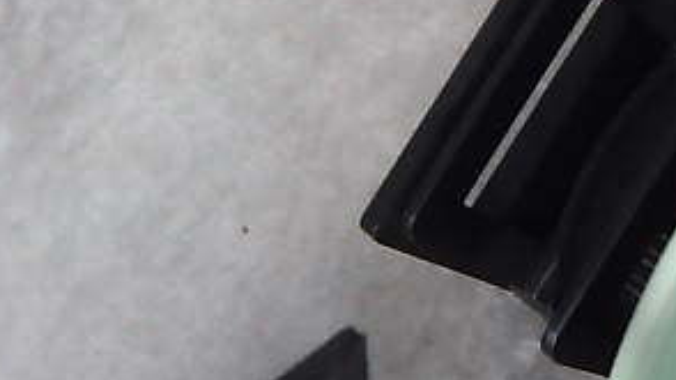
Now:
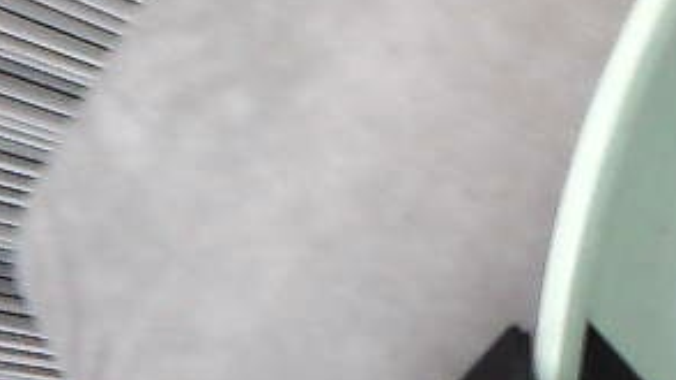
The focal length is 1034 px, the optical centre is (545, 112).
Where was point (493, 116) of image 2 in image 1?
[275, 145]
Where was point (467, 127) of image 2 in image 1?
[248, 158]
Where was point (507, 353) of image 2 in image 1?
on the gripper
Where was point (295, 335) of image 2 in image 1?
out of view
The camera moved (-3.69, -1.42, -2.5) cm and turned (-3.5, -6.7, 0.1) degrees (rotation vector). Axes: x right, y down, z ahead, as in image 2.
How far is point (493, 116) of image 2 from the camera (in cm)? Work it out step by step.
In image 1: (275, 145)
Lens distortion: small
Corrected for the turn = (275, 145) rotated by (3.5, 6.7, -0.1) degrees = (401, 82)
Disparity in x = 401 − 493 = -92 px
Pixels from centre = 401 − 545 = -144 px
Depth = (focal length × move right − pixels from centre × move ahead) / disparity = (1034 × (-3.69) − (-144) × (-2.5)) / (-92) = (-3815.46 − 360) / (-92) = -4175.46 / (-92) = 45.4 cm
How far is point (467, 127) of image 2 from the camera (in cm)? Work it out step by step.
In image 1: (248, 158)
Lens distortion: small
Corrected for the turn = (248, 158) rotated by (3.5, 6.7, -0.1) degrees = (375, 95)
Disparity in x = 375 − 467 = -92 px
Pixels from centre = 375 − 545 = -170 px
Depth = (focal length × move right − pixels from centre × move ahead) / disparity = (1034 × (-3.69) − (-170) × (-2.5)) / (-92) = (-3815.46 − 425) / (-92) = -4240.46 / (-92) = 46.1 cm
